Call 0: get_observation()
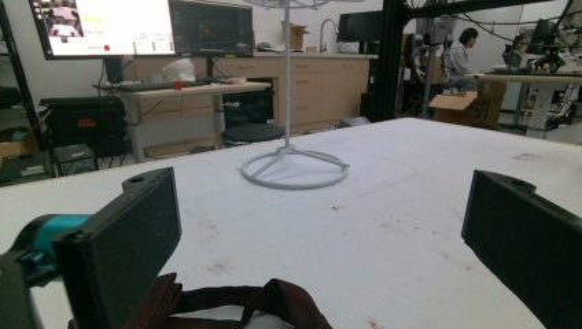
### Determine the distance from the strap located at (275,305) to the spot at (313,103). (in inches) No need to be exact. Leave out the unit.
128

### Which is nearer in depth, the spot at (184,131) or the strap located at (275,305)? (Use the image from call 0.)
strap located at (275,305)

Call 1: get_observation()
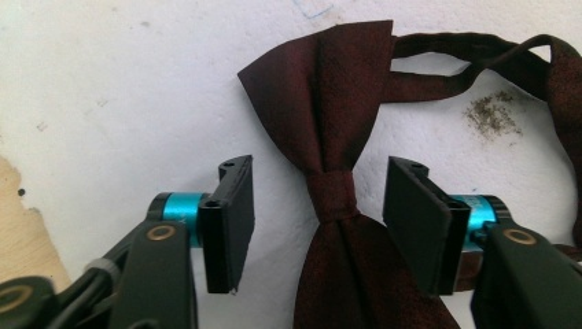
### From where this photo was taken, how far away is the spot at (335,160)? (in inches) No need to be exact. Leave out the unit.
4

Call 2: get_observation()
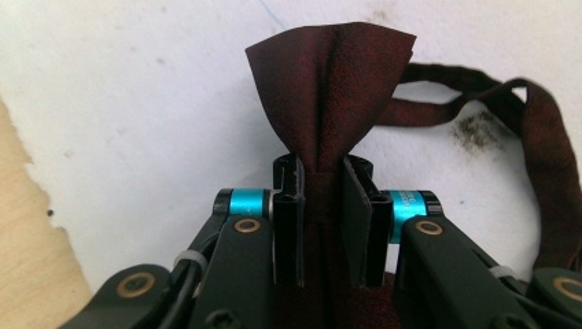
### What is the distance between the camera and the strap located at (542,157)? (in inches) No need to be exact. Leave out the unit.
5

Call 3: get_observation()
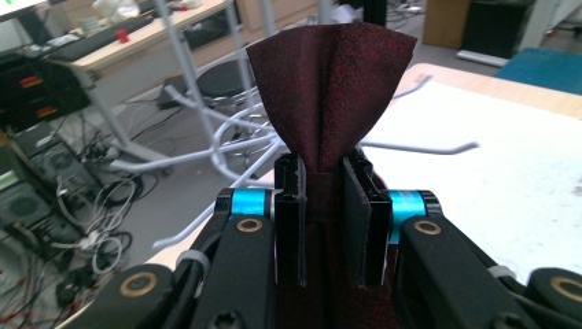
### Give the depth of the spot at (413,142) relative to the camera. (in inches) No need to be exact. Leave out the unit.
19

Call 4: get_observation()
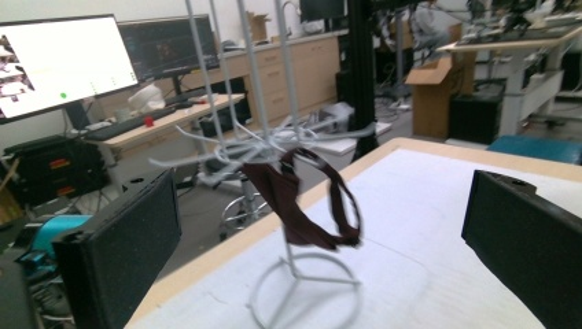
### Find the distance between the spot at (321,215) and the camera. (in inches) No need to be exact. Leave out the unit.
20

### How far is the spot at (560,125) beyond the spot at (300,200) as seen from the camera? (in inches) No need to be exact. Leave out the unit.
64

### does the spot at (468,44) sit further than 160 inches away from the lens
Nope

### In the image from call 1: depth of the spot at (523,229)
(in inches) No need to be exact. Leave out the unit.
3

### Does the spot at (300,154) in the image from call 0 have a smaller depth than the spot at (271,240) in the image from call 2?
Nope

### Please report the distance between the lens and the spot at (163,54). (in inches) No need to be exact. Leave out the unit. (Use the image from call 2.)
6

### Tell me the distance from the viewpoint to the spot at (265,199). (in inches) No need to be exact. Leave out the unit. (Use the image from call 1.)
5

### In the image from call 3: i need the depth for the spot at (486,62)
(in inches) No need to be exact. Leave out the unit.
75

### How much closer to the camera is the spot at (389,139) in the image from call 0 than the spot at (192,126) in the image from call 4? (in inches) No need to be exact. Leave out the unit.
57

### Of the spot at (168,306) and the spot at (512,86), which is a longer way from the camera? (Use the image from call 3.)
spot at (512,86)

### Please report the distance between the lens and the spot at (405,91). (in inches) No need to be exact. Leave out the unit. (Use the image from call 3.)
23

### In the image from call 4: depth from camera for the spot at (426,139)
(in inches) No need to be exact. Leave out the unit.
95

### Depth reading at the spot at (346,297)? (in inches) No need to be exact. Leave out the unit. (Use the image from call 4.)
14

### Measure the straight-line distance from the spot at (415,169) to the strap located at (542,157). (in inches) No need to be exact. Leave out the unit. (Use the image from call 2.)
2

